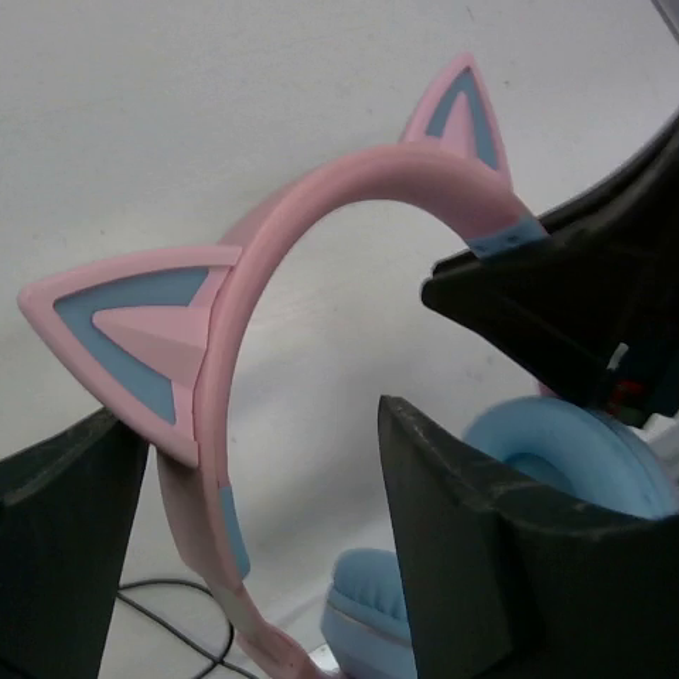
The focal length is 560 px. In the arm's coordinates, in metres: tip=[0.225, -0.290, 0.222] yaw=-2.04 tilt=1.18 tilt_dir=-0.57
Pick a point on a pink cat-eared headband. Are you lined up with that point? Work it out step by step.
Pink cat-eared headband: at (307, 212)
Spot straight below the gripper: (197, 461)
Error right in the image ≈ 0.006 m
Error up in the image ≈ 0.044 m
Image right, in the arm's axes = (cos(yaw), sin(yaw)) = (cos(-2.04), sin(-2.04)) = (-0.452, -0.892)
Image up, in the arm's axes = (-sin(yaw), cos(yaw)) = (0.892, -0.452)
Move = error right * image right + error up * image up = 0.006 * (-0.452, -0.892) + 0.044 * (0.892, -0.452) = (0.037, -0.025) m
Target = tip + move = (0.225, -0.290) + (0.037, -0.025) = (0.262, -0.315) m
Length of the move = sqrt(0.037^2 + (-0.025)^2) = 0.045 m
Lined up (within 0.02 m)? 0.045 >= 0.02, so no
